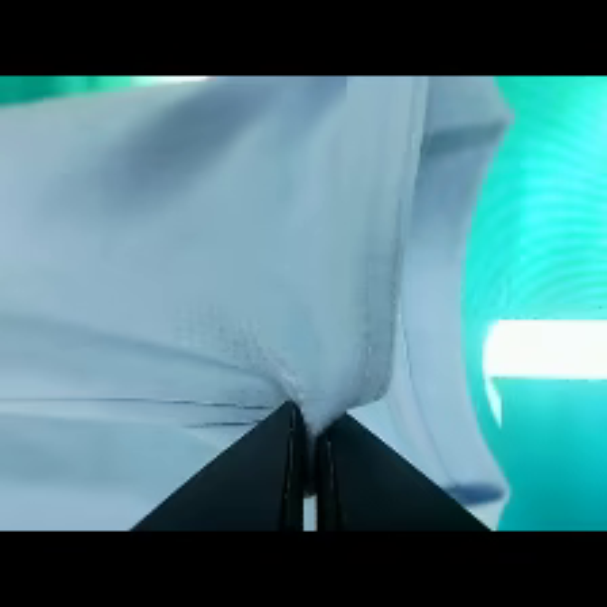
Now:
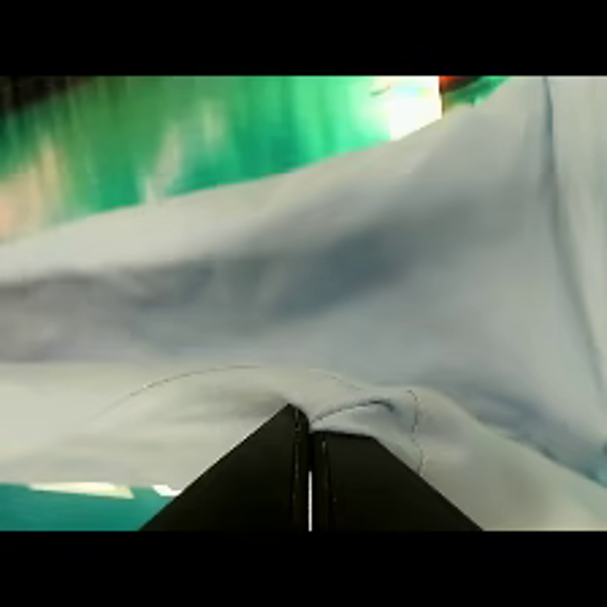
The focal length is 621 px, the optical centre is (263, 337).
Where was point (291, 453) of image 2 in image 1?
on the gripper
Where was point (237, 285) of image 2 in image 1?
out of view
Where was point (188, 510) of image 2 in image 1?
on the gripper
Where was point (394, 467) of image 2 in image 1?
on the gripper
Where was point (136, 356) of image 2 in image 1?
out of view
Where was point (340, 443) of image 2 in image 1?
on the gripper
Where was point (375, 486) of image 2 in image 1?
on the gripper
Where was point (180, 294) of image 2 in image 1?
out of view
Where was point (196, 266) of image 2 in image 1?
out of view
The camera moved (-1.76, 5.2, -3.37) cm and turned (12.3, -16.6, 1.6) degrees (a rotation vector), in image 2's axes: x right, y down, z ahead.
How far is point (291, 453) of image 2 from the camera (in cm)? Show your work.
In image 1: it moves with the camera, so can't triangulate
Depth ~ 13.7 cm
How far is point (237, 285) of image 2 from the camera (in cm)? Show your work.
In image 1: out of view, so can't triangulate
Depth ~ 25.6 cm
